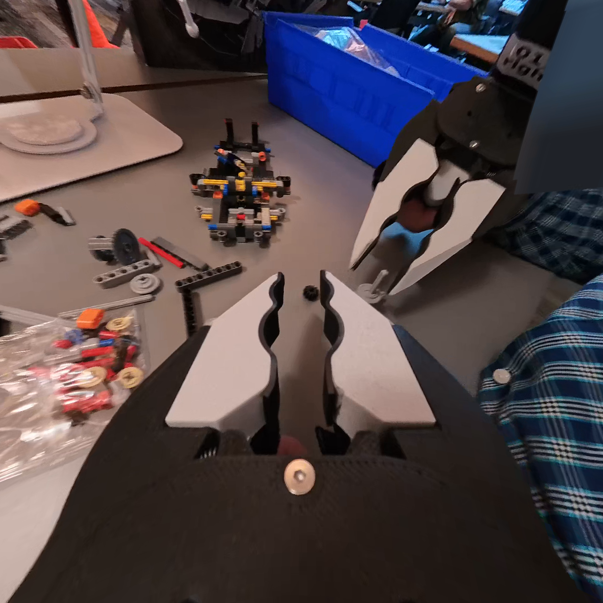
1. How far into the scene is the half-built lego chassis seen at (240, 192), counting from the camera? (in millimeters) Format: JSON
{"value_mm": 245}
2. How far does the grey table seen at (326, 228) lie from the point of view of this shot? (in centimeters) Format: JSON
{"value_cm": 27.4}
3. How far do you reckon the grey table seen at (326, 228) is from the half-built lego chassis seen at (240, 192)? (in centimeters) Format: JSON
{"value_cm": 9.5}
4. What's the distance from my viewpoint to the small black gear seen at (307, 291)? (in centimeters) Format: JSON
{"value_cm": 21.3}
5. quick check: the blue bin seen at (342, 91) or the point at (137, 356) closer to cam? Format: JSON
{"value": "point at (137, 356)"}
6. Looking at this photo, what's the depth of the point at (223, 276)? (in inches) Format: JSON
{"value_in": 8.3}
